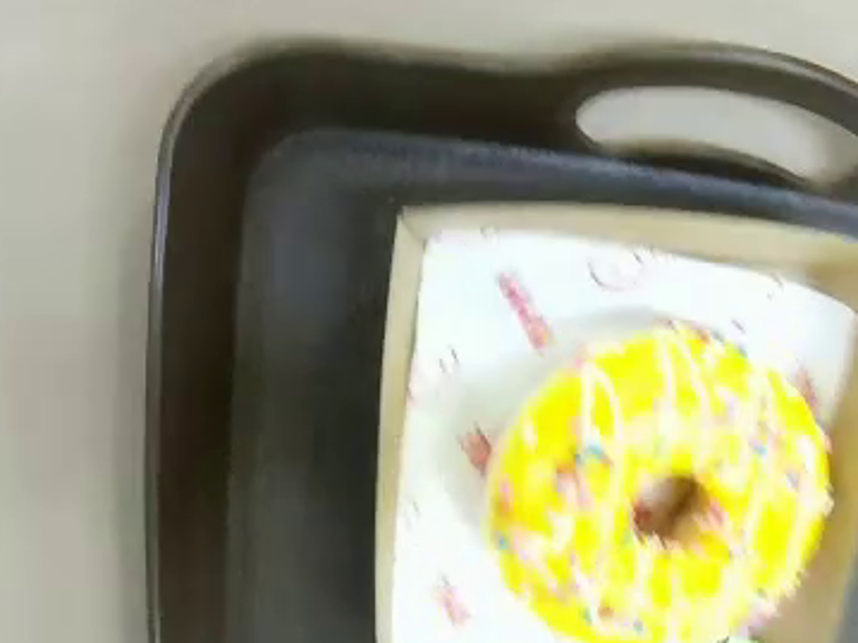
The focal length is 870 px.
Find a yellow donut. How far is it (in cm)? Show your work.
Location: (660, 407)
Endpoints: (517, 594), (798, 395)
Span in pixels = √((798 - 517)² + (594 - 395)²) = 344 px
Physical span ≈ 9.0 cm
Distance from the camera = focal length · physical span / span in pixels = 870 · 9.0 / 344 = 22.8 cm
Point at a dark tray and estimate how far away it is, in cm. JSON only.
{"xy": [299, 147], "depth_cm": 21.4}
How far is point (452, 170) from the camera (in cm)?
22.3
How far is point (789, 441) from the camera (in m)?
0.217
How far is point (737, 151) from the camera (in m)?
0.233
